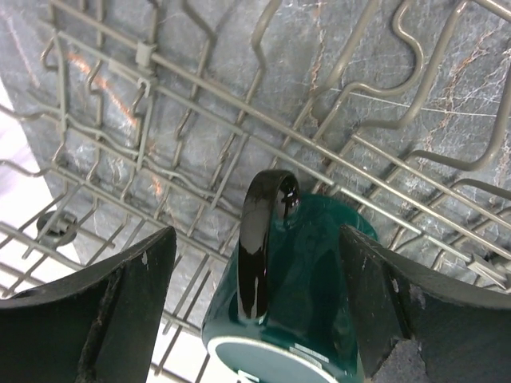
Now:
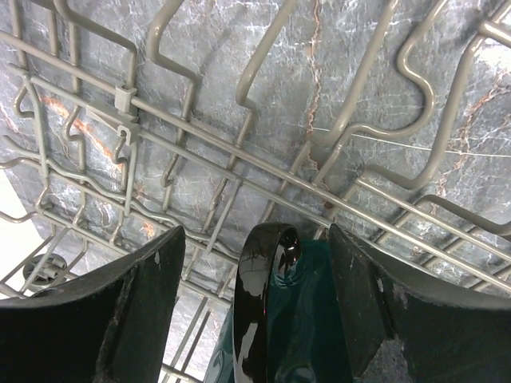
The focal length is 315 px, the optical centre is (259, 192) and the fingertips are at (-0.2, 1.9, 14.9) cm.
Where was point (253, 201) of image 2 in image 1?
[257, 158]
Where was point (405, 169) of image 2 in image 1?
[396, 127]
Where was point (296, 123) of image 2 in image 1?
[300, 81]
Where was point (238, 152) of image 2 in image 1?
[247, 107]
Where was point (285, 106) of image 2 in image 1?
[291, 65]
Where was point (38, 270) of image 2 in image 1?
[51, 224]
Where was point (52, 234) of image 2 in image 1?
[64, 192]
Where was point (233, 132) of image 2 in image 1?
[243, 89]
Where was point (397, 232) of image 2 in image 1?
[388, 188]
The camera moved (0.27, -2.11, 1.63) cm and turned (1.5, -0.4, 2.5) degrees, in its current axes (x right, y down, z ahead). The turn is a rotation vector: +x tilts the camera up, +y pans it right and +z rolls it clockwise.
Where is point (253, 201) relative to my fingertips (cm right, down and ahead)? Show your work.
In image 1: (257, 158)
Lens distortion: small
Corrected for the turn = (257, 158) rotated by (-1.5, 0.4, -2.5) degrees = (258, 166)
Parallax in y = 166 - 201 = -35 px
Pixels from centre = 166 - 192 = -26 px
Depth = (focal length · move down - pixels from centre · move ahead) / parallax = (315 · (-2.11) - (-26) · 1.63) / (-35) = (-664.65 - (-42.38)) / (-35) = -622.27 / (-35) = 17.8 cm
Right of the camera = (x - centre x) · depth / focal length = (253 - 259) · 17.8 / 315 = -0.3 cm
Down from the camera = (y - centre y) · depth / focal length = (201 - 192) · 17.8 / 315 = 0.5 cm
From the fingertips = (right, down, depth) - fingertips = (-0.3, 0.5, 17.8) - (-0.2, 1.9, 14.9) = (-0.1, -1.4, 2.9) cm
Is that point where the fingertips would close? no
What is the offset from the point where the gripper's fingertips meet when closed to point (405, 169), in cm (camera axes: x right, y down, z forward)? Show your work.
In image 1: (396, 127)
Lens distortion: small
Corrected for the turn = (396, 127) rotated by (-1.5, 0.4, -2.5) degrees = (395, 129)
Parallax in y = 129 - 169 = -40 px
Pixels from centre = 129 - 192 = -63 px
Depth = (focal length · move down - pixels from centre · move ahead) / parallax = (315 · (-2.11) - (-63) · 1.63) / (-40) = (-664.65 - (-102.69)) / (-40) = -561.96 / (-40) = 14.0 cm
Right of the camera = (x - centre x) · depth / focal length = (405 - 259) · 14.0 / 315 = 6.5 cm
Down from the camera = (y - centre y) · depth / focal length = (169 - 192) · 14.0 / 315 = -1.0 cm
From the fingertips = (right, down, depth) - fingertips = (6.5, -1.0, 14.0) - (-0.2, 1.9, 14.9) = (6.7, -2.9, -0.9) cm
Is that point where the fingertips would close? no
